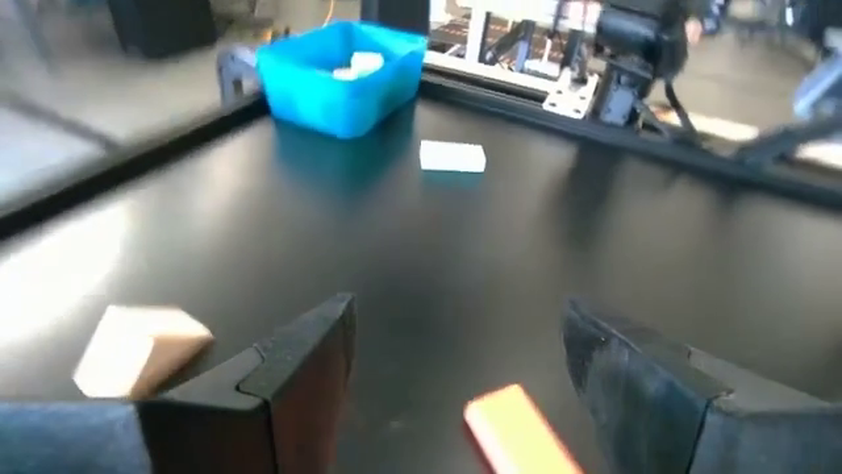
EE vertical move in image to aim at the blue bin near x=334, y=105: Up.
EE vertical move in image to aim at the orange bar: Down.
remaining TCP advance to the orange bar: 6 centimetres.
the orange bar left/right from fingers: Right: 3 centimetres.
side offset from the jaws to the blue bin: Left: 10 centimetres.
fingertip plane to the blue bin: 34 centimetres.
